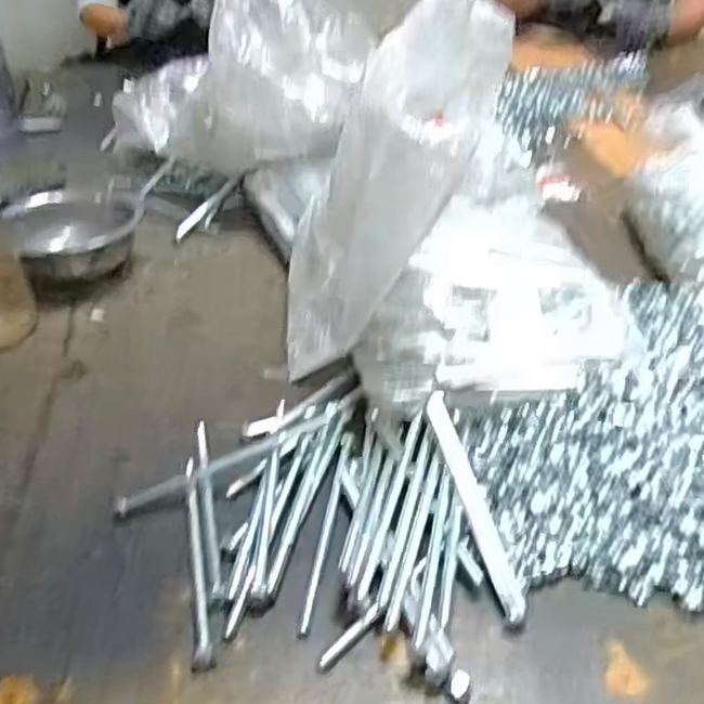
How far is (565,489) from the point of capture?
60.3 cm

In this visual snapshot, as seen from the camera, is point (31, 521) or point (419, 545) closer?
point (419, 545)

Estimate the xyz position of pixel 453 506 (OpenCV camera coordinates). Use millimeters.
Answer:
(79, 121, 590)

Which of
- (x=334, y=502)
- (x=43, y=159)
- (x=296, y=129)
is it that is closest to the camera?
(x=334, y=502)

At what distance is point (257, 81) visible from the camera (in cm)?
90.1

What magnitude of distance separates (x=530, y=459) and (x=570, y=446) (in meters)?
0.035

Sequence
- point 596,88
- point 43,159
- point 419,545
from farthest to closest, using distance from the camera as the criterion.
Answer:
point 596,88, point 43,159, point 419,545

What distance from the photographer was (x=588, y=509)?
23.02 inches

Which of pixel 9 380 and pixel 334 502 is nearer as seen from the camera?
pixel 334 502

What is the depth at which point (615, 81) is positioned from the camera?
4.687 ft

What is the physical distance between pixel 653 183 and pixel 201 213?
1.867 feet

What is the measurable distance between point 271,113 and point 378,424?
45.3 centimetres

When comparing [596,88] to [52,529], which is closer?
[52,529]

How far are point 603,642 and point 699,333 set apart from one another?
32.5 centimetres

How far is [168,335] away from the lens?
822 mm

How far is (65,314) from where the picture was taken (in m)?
0.841

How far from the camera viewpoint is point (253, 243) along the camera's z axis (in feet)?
3.155

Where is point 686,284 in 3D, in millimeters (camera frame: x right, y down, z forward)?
(350, -71, 787)

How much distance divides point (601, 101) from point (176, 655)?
3.911 ft

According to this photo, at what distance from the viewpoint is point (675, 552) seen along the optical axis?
557 mm

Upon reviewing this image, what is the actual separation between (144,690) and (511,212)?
0.594 meters

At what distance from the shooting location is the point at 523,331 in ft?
2.206

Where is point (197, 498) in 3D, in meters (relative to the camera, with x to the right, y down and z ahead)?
(-0.128, 0.122, 0.625)
